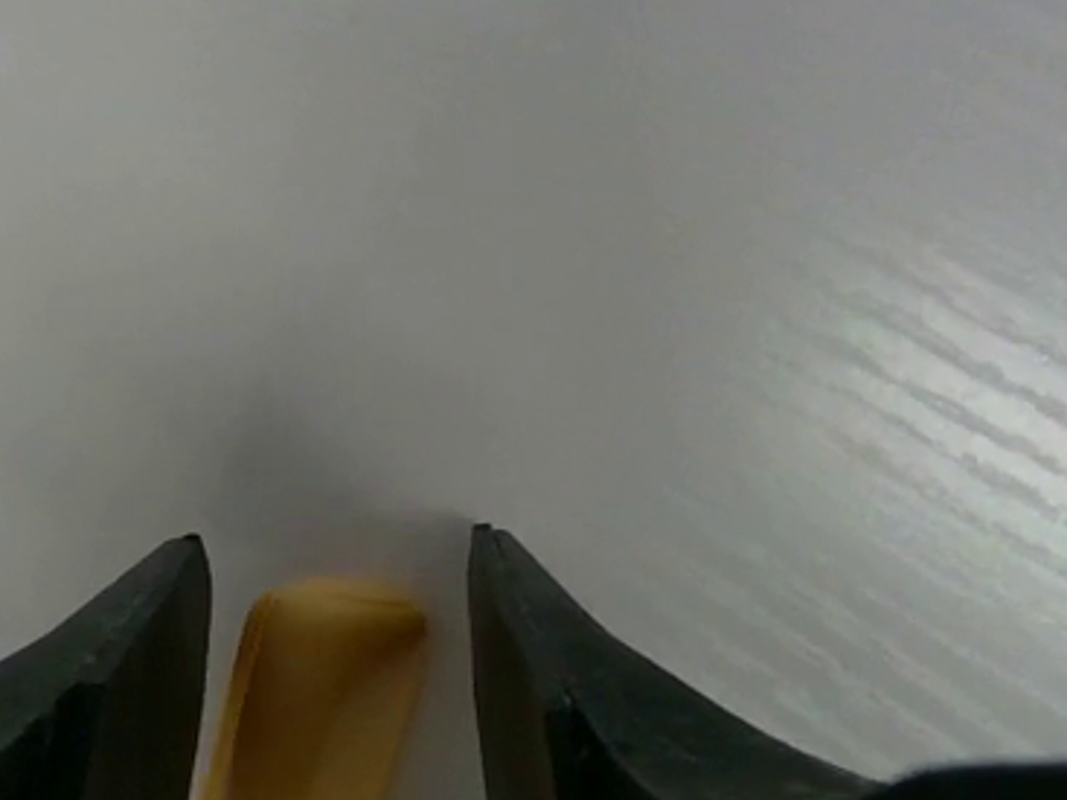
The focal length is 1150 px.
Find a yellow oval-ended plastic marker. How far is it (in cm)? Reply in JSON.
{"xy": [329, 661], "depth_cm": 13.9}
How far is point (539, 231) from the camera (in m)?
0.149
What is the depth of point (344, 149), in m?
0.155
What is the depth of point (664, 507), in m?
0.145
